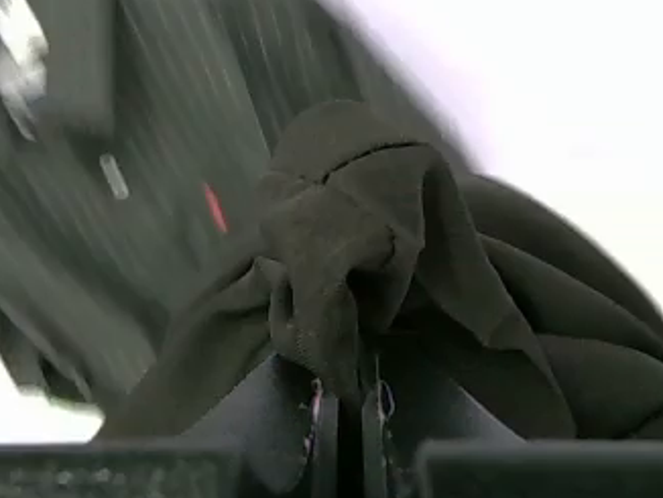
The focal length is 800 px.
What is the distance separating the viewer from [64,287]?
613 mm

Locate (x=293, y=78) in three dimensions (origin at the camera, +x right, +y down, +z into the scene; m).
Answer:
(-0.025, -0.113, 0.520)

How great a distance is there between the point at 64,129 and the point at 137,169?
0.193 ft

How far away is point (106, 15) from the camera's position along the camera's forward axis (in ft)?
1.585

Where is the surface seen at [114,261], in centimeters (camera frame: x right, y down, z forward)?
(-17.0, 0.9, 63.6)

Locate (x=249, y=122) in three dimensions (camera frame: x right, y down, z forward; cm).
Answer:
(-5.5, -8.6, 53.7)

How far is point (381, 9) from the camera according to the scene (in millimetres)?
549

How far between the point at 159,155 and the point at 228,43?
0.113 meters

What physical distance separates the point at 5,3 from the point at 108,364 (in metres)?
0.282

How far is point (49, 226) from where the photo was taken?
1.989ft

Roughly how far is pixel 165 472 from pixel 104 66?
0.496 m

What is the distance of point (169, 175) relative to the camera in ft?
1.933

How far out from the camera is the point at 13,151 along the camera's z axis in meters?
0.569

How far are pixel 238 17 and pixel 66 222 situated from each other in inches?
8.70

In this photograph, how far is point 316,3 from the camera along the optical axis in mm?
485

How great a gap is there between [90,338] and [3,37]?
23.5 cm

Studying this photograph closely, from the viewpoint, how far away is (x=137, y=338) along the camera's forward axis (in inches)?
25.13

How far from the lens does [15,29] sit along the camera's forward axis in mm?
525
